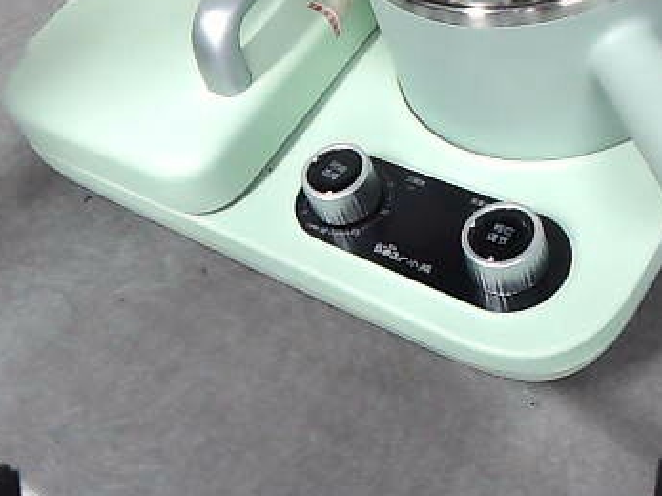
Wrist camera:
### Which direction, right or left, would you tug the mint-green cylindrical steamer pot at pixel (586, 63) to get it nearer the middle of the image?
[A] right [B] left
[B] left

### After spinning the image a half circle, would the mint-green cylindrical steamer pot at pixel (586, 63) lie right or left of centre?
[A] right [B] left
[B] left

